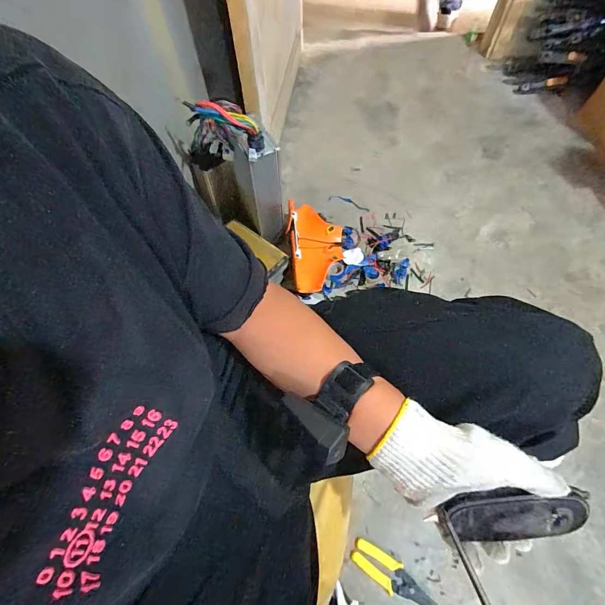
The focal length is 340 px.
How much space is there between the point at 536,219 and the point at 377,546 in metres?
1.029

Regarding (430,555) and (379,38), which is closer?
(430,555)

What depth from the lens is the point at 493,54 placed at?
1310 mm

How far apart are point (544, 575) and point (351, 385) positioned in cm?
67.7

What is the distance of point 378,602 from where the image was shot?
2.048ft

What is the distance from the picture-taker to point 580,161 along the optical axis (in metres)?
1.153

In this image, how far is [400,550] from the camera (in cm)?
65.9

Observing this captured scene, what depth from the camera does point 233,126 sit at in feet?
2.278

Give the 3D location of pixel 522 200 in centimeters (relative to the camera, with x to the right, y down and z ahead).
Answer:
(73.3, -33.9, 112.8)

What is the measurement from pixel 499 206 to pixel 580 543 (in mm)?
947

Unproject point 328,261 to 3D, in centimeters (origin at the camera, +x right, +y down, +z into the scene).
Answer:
(7.4, -11.6, 97.0)

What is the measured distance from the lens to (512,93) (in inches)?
51.64

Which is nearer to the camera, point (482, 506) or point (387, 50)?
point (482, 506)

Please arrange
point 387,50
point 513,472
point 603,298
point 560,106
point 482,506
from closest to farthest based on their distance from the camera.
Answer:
point 513,472 < point 482,506 < point 603,298 < point 560,106 < point 387,50

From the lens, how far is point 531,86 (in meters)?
1.278

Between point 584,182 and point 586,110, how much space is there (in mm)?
299

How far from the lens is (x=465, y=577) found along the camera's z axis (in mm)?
639

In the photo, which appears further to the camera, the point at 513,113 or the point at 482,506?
the point at 513,113

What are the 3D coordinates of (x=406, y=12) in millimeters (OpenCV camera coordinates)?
(532, -1480, 1724)

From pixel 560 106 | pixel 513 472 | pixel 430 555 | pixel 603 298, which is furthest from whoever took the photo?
pixel 560 106

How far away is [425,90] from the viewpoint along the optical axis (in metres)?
1.443

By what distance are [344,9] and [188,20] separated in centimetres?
147.1

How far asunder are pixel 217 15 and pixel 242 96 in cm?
17.6
